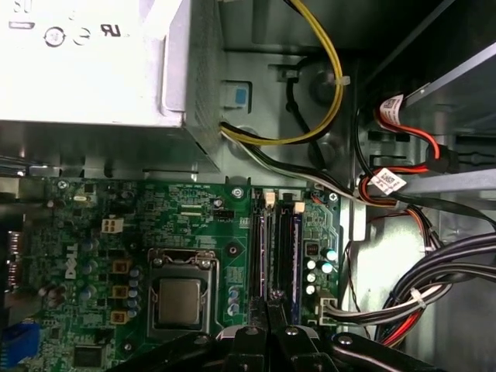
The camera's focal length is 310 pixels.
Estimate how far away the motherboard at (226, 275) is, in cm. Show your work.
Physical span ≈ 23.8 cm
Endpoints: (21, 275), (338, 275)
Apparent span = 338 − 21 = 317 px
Depth = focal length × physical span / apparent span = 310 × 23.8 / 317 = 23.3 cm
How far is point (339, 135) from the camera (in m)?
0.246
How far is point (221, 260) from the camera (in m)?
0.232
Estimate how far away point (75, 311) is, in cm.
22.9
